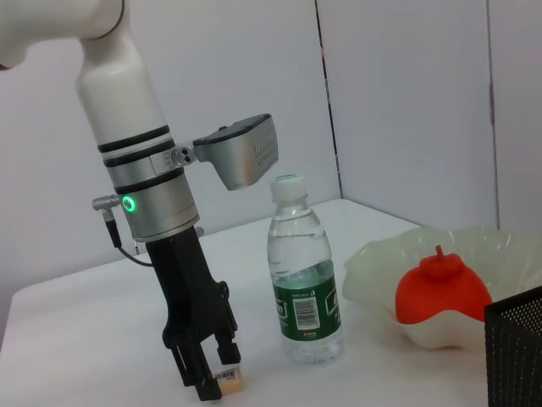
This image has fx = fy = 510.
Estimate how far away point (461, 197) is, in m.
0.69
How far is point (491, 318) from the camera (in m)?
0.32
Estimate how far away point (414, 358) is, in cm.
47.6
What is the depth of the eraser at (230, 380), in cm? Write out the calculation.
Real size ≈ 2.2 cm
Endpoints: (219, 384), (242, 377)
Size in pixels = √((242 - 219)² + (384 - 377)²) = 24 px
Distance from the camera = focal length × real size / size in pixels = 510 × 2.2 / 24 = 46.8 cm
